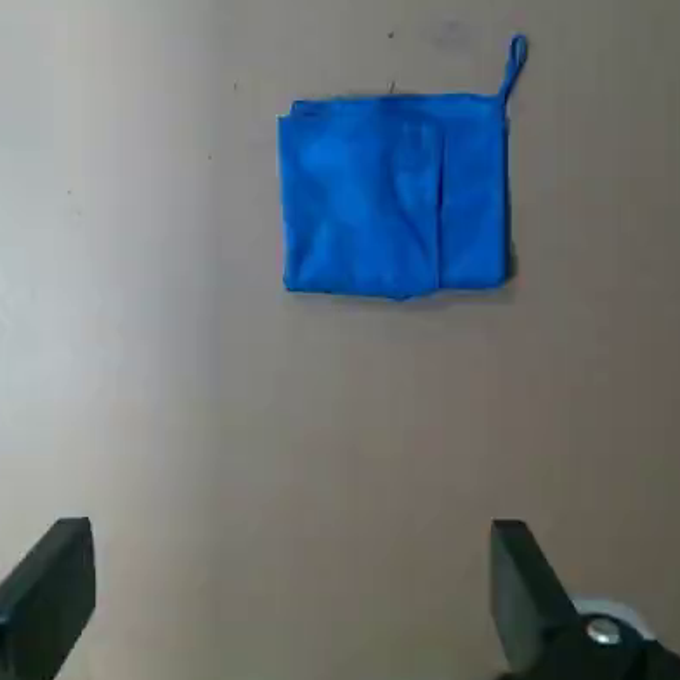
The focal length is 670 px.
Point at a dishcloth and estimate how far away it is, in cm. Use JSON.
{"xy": [392, 200], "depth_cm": 50.5}
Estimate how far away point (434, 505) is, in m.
0.563
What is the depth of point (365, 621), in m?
0.587
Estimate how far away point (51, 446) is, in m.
0.569
